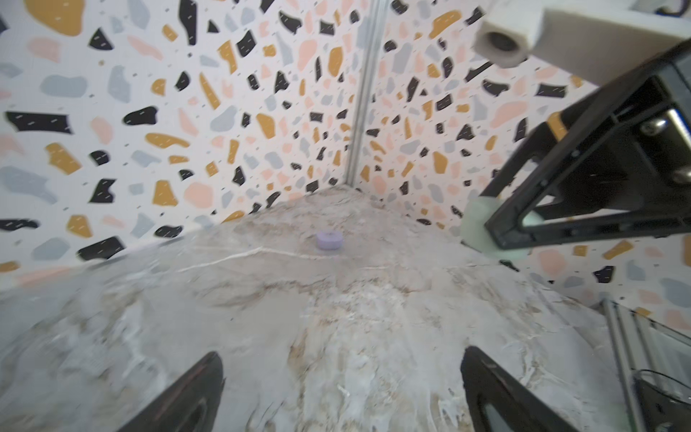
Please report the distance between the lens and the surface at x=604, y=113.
9.9cm
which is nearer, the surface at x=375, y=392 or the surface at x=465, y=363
The surface at x=465, y=363
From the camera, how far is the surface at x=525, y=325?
44.1cm
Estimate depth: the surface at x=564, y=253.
57.2cm
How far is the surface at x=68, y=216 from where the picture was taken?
36.8cm
